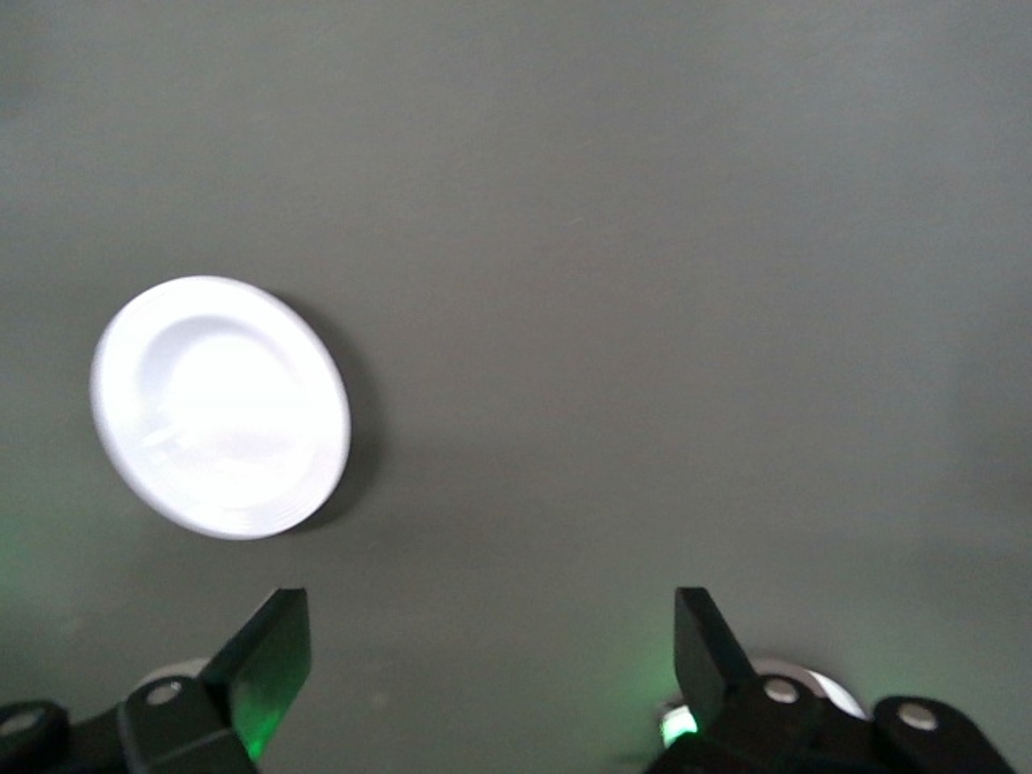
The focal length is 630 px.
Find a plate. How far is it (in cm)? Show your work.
Location: (220, 399)
Edges: (122, 309), (318, 505)
Span in the image = √((318 − 122)² + (505 − 309)²) = 277 px
Physical span ≈ 21.8 cm
Distance = focal length × physical span ÷ span in the image = 630 × 21.8 ÷ 277 = 49.6 cm
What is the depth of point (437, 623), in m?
0.558
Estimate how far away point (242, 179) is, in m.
0.481
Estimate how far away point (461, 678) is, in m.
0.569
